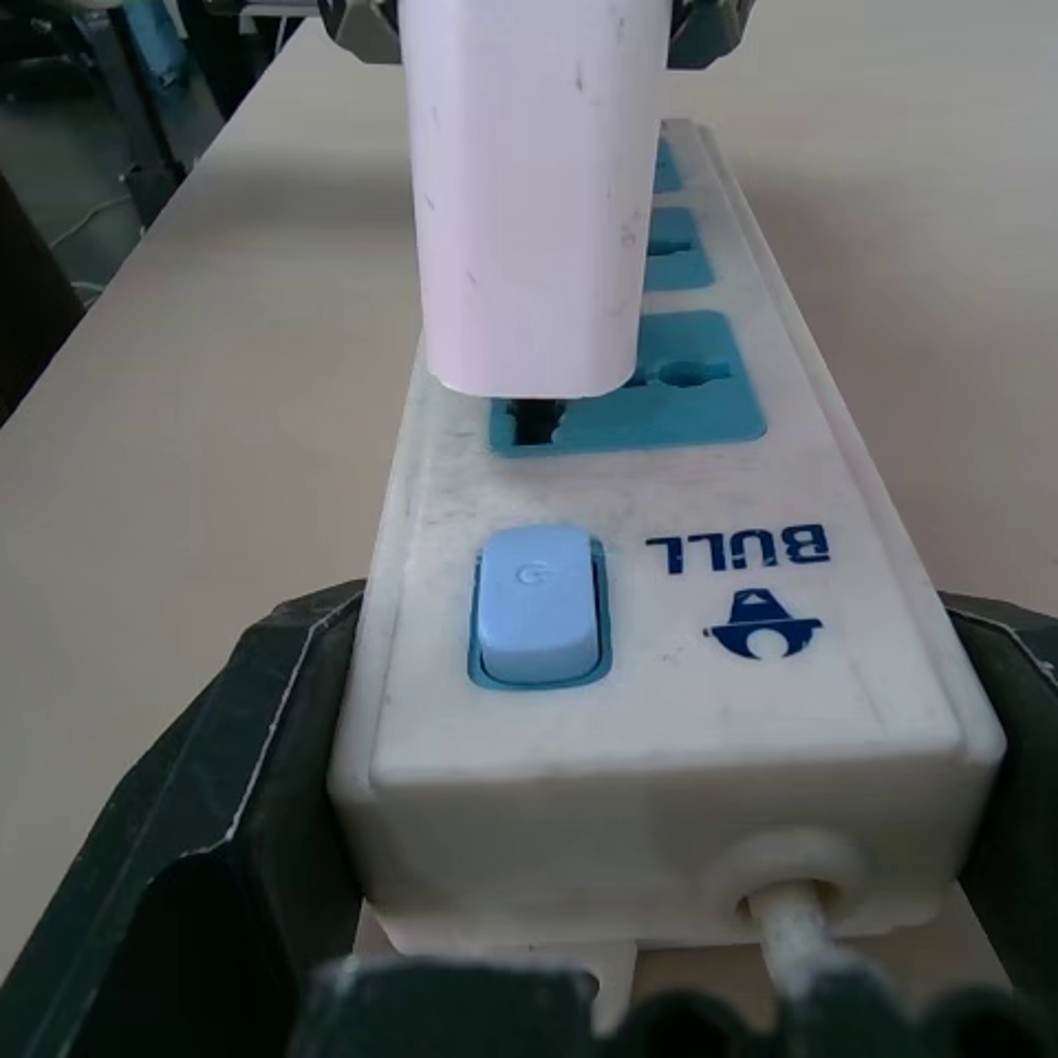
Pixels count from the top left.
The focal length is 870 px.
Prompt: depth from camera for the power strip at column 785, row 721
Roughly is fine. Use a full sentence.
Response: Seen from the camera, the power strip at column 785, row 721 lies at a depth of 7cm.

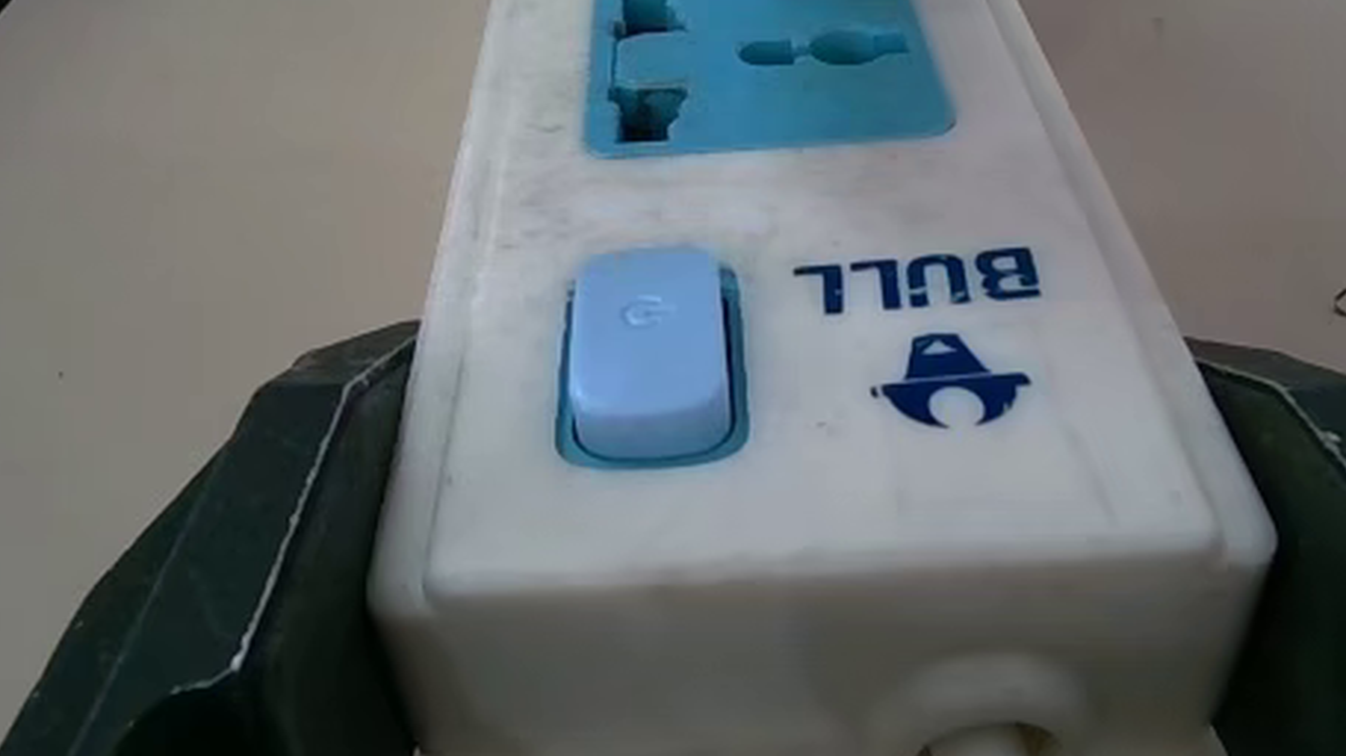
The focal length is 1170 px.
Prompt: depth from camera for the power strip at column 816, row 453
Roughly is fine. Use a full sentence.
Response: Seen from the camera, the power strip at column 816, row 453 lies at a depth of 7cm.

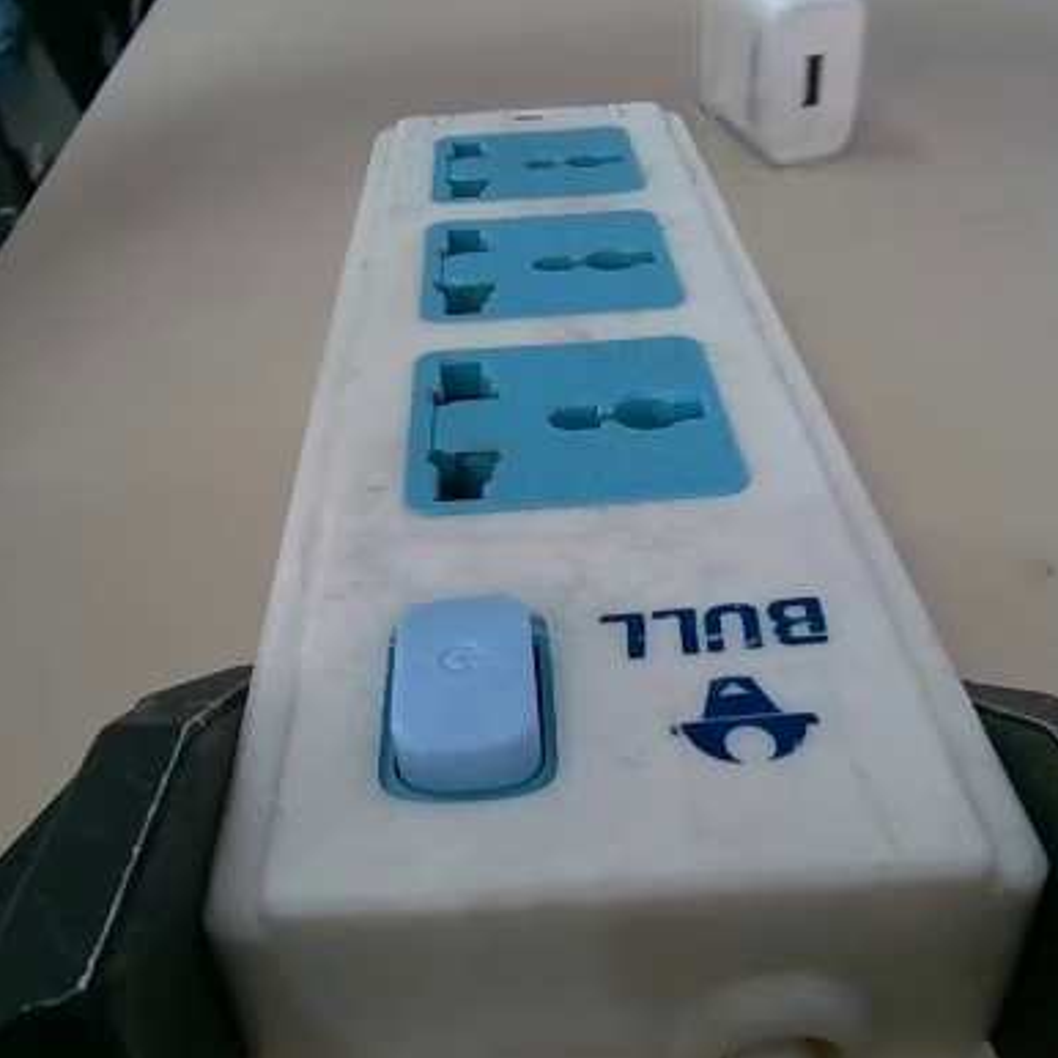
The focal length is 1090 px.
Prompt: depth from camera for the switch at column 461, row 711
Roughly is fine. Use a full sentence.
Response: Seen from the camera, the switch at column 461, row 711 lies at a depth of 8cm.

